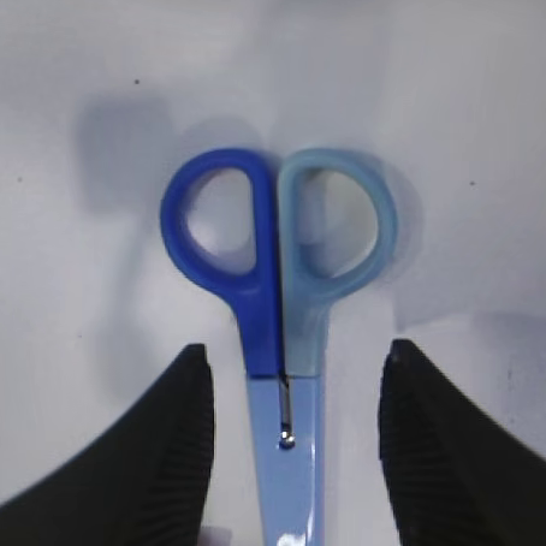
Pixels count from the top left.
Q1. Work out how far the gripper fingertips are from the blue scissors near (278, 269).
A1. 24 mm

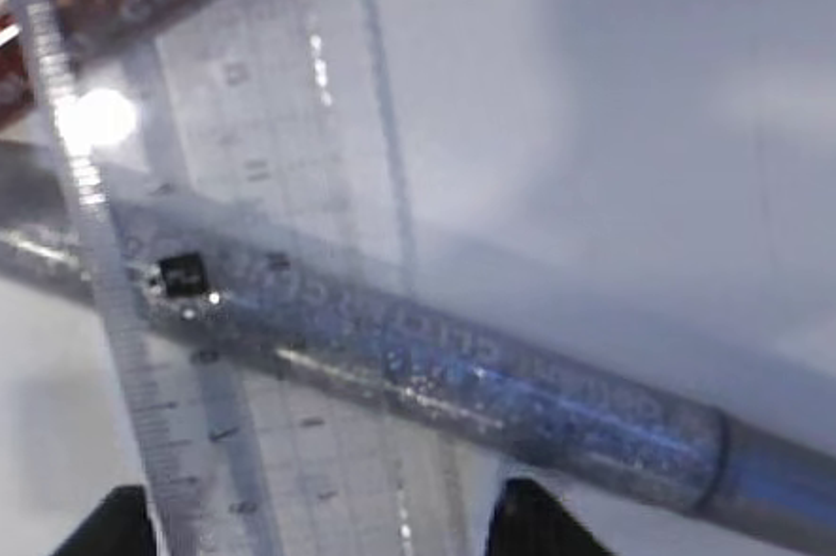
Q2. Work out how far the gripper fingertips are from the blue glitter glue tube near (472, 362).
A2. 30 mm

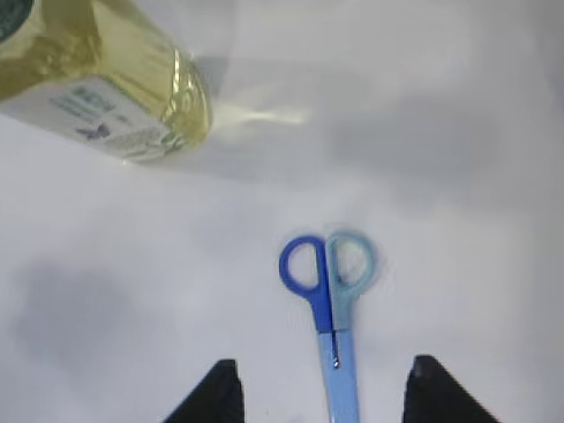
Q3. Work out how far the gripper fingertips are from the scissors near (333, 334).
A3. 189 mm

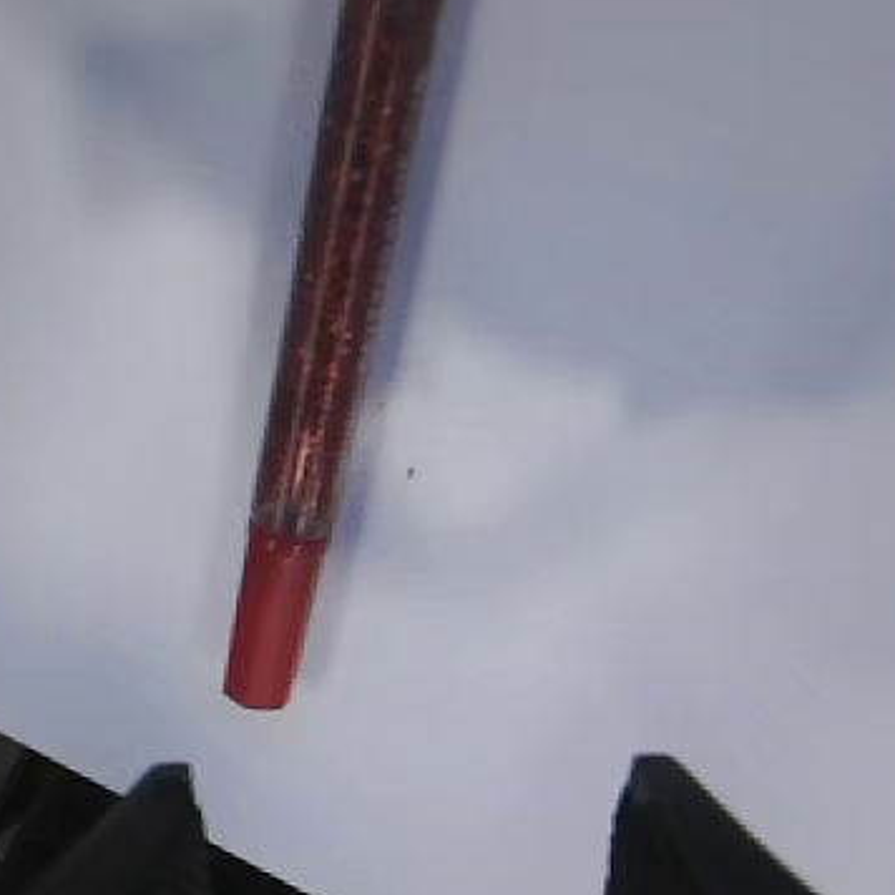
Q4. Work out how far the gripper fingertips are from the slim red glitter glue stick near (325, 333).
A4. 88 mm

